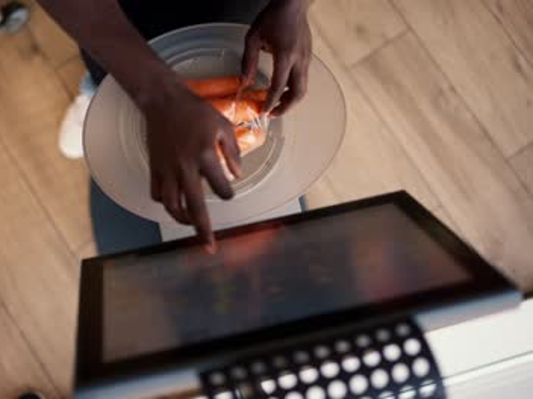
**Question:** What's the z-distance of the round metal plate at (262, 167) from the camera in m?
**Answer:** 1.07 metres

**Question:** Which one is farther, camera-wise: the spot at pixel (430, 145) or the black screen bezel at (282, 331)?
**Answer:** the spot at pixel (430, 145)

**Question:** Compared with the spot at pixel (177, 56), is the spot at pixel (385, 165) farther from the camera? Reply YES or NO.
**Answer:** YES

